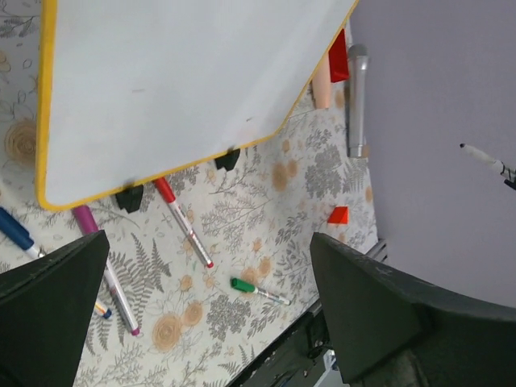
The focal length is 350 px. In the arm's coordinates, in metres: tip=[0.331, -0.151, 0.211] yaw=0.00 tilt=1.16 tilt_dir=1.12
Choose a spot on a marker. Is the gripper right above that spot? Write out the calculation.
Marker: at (161, 185)
Going straight down, the gripper lands at: (39, 235)
Offset right in the picture: about 0.119 m
Offset up in the picture: about 0.054 m
Picture right, in the arm's axes = (cos(yaw), sin(yaw)) = (cos(0.00), sin(0.00)) = (1.000, 0.000)
Picture up, in the arm's axes = (-sin(yaw), cos(yaw)) = (0.000, 1.000)
Move = offset right * picture right + offset up * picture up = 0.119 * (1.000, 0.000) + 0.054 * (0.000, 1.000) = (0.119, 0.054) m
Goal = tip + move = (0.331, -0.151) + (0.119, 0.054) = (0.450, -0.097) m
Distance to move = sqrt(0.119^2 + 0.054^2) = 0.131 m
Lined up (within 0.02 m)? 0.131 >= 0.02, so no
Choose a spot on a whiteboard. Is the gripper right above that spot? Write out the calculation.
Whiteboard: at (176, 76)
Going straight down, the gripper lands at: (39, 235)
Offset right in the picture: about 0.055 m
Offset up in the picture: about 0.121 m
Picture right, in the arm's axes = (cos(yaw), sin(yaw)) = (cos(0.00), sin(0.00)) = (1.000, 0.000)
Picture up, in the arm's axes = (-sin(yaw), cos(yaw)) = (0.000, 1.000)
Move = offset right * picture right + offset up * picture up = 0.055 * (1.000, 0.000) + 0.121 * (0.000, 1.000) = (0.055, 0.121) m
Goal = tip + move = (0.331, -0.151) + (0.055, 0.121) = (0.386, -0.030) m
Distance to move = sqrt(0.055^2 + 0.121^2) = 0.133 m
Lined up (within 0.02 m)? 0.133 >= 0.02, so no
